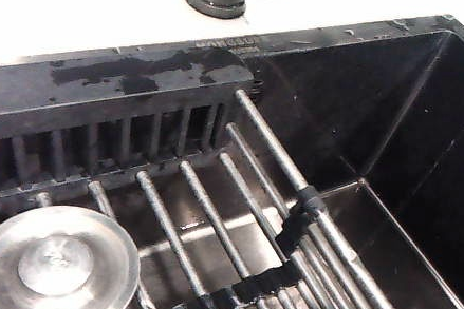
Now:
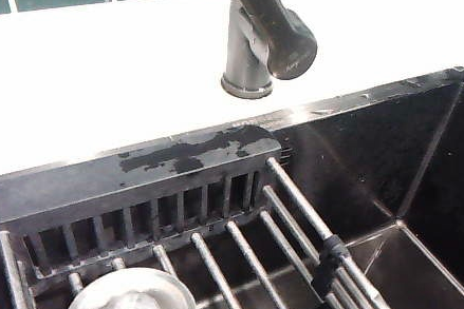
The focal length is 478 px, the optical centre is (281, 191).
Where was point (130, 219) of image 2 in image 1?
[61, 146]
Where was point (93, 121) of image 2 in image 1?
[19, 19]
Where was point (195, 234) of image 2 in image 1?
[141, 172]
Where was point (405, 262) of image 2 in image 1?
[364, 222]
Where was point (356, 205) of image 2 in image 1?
[322, 157]
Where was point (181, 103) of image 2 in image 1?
[133, 12]
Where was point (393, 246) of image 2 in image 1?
[354, 204]
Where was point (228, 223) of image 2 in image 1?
[182, 162]
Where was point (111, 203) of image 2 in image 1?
[37, 122]
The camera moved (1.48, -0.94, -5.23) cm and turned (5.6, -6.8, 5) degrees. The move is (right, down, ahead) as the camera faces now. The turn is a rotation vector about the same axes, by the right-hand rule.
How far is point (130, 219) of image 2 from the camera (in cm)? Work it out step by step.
Same point in image 1: (61, 146)
Lens distortion: small
Without the rotation = (61, 146) rotated by (-5.6, 6.8, -5) degrees = (126, 210)
Disparity in y = 210 - 219 = -9 px, too small to triangulate
Depth by eye ~ 34.7 cm
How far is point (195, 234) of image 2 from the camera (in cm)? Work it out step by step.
Same point in image 1: (141, 172)
Lens distortion: small
Without the rotation = (141, 172) rotated by (-5.6, 6.8, -5) degrees = (201, 228)
Disparity in x = 201 - 195 = 6 px, too small to triangulate
Depth by eye ~ 39.4 cm
